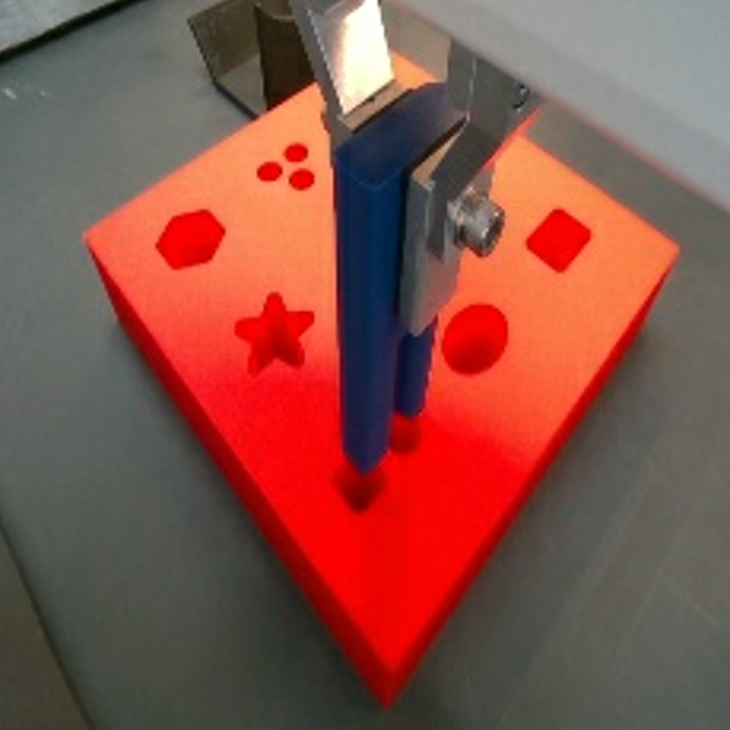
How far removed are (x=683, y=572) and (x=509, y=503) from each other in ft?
0.351

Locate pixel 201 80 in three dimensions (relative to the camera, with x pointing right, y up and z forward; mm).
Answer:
(-140, 183, 427)

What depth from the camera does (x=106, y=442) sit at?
26.0cm

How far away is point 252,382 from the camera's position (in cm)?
22.0

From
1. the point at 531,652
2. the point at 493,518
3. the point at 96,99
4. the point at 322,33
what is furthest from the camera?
the point at 96,99

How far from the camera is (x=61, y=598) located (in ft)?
0.729

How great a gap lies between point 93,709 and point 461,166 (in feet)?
0.700

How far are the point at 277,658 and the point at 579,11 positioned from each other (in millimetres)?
207

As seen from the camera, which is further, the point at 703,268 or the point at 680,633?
the point at 703,268

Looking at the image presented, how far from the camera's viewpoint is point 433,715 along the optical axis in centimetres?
20.3

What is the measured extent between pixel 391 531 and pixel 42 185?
1.084ft

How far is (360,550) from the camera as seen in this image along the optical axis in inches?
7.30

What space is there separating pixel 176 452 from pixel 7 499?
0.082 m

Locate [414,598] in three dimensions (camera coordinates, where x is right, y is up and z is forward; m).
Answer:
(0.018, -0.063, 0.178)

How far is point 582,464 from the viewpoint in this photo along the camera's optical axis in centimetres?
25.9

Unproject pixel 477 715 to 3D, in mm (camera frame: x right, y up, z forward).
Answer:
(47, -109, 203)

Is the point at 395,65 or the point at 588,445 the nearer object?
the point at 588,445

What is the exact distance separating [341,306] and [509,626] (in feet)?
0.475

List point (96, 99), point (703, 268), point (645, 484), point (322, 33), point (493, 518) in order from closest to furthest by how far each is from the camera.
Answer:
1. point (322, 33)
2. point (493, 518)
3. point (645, 484)
4. point (703, 268)
5. point (96, 99)

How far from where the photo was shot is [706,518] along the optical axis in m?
0.246

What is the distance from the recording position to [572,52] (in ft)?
0.217

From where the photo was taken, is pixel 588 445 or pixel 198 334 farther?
pixel 588 445

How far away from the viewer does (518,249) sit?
0.263m
